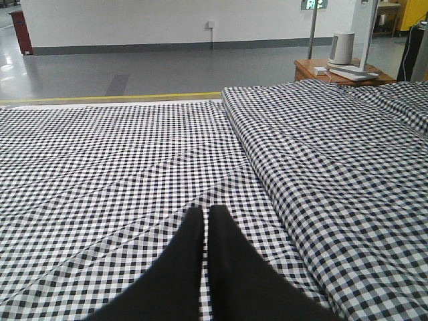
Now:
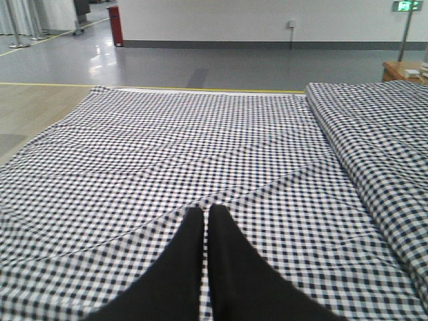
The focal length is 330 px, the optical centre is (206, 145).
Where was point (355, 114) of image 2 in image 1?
[268, 118]
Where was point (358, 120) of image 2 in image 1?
[270, 126]
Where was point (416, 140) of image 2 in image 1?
[325, 142]
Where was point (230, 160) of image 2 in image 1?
[141, 184]
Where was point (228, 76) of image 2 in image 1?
[150, 81]
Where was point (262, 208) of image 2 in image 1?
hidden
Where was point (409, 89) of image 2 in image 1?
[317, 89]
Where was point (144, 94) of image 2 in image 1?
[44, 112]
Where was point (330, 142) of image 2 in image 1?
[245, 151]
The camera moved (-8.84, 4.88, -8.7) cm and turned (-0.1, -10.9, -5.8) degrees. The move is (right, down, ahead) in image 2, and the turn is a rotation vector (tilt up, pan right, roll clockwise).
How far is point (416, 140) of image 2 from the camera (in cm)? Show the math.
In image 1: (325, 142)
Lens distortion: small
Corrected for the turn = (325, 142) rotated by (0.1, 10.9, 5.8) degrees = (402, 158)
Shift in y = 158 − 140 = 18 px
Pixels from centre = 158 − 145 = 13 px
Depth = (focal length × move down − pixels from centre × move ahead) / shift = (330 × 4.88 − 13 × (-8.7)) / 18 = (1610.4 − (-113.1)) / 18 = 1723.5 / 18 = 95.8 cm
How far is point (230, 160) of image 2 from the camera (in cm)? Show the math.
In image 1: (141, 184)
Lens distortion: small
Corrected for the turn = (141, 184) rotated by (0.1, 10.9, 5.8) degrees = (201, 179)
Shift in x = 201 − 230 = -29 px
Pixels from centre = 201 − 206 = -5 px
Depth = (focal length × move right − pixels from centre × move ahead) / shift = (330 × (-8.84) − (-5) × (-8.7)) / (-29) = (-2917.2 − 43.5) / (-29) = -2960.7 / (-29) = 102.1 cm
